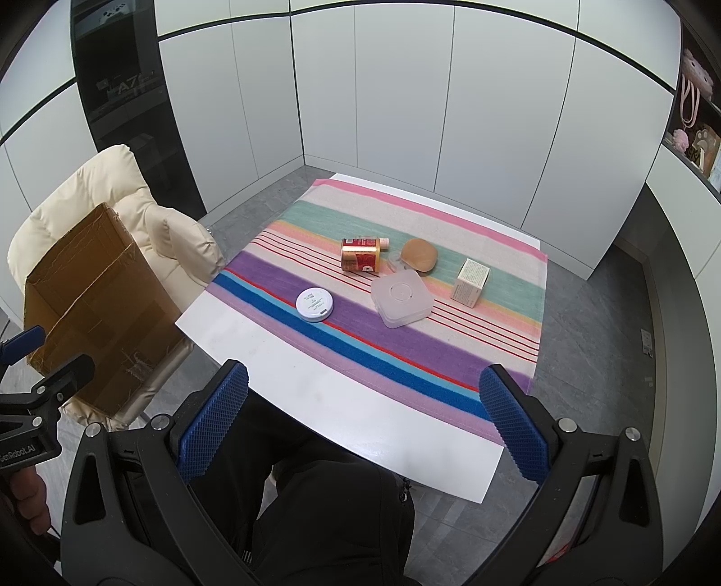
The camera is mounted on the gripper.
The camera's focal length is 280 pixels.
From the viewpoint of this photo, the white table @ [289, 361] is 0.37m away.
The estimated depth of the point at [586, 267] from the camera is 0.99m.
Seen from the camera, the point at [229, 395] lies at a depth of 0.09m.
